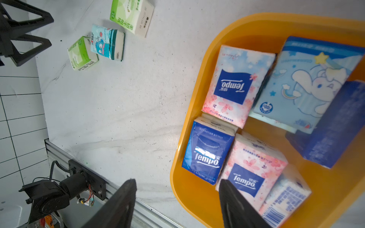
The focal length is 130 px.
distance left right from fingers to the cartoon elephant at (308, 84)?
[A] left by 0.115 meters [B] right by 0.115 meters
B
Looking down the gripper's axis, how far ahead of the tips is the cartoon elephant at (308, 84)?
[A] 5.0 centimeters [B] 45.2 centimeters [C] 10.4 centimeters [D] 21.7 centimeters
A
